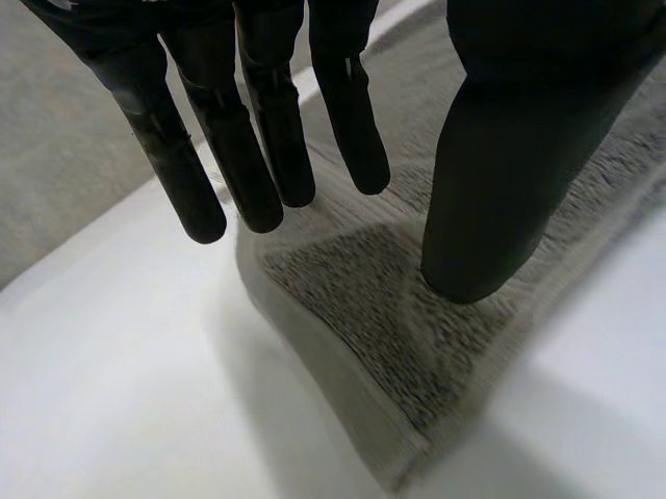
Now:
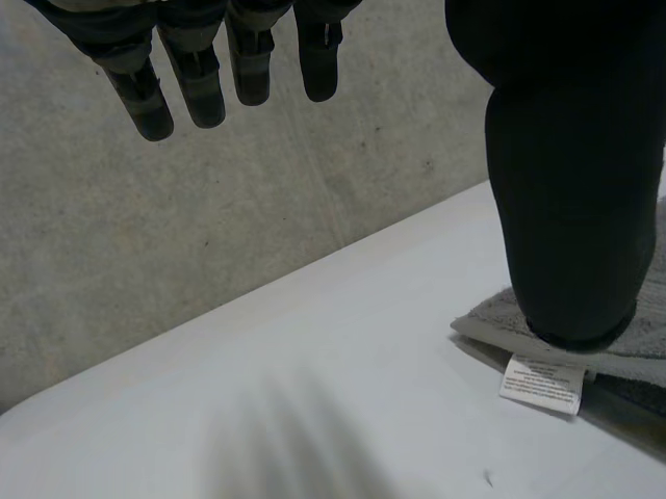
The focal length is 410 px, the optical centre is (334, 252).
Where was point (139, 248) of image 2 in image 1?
[76, 110]
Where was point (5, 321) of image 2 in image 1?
out of view
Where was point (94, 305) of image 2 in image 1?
[48, 177]
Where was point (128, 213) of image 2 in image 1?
[50, 71]
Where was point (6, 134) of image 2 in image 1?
out of view
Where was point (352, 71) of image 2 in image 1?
out of view
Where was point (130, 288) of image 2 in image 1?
[81, 154]
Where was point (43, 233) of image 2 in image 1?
out of view
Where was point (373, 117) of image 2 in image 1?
out of view
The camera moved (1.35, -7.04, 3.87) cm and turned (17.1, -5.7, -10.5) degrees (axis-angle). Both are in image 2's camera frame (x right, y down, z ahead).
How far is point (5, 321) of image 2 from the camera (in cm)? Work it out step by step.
In image 1: out of view, so can't triangulate
Depth by eye ≈ 55.4 cm
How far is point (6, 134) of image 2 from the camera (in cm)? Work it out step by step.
In image 1: out of view, so can't triangulate
Depth by eye ≈ 52.8 cm
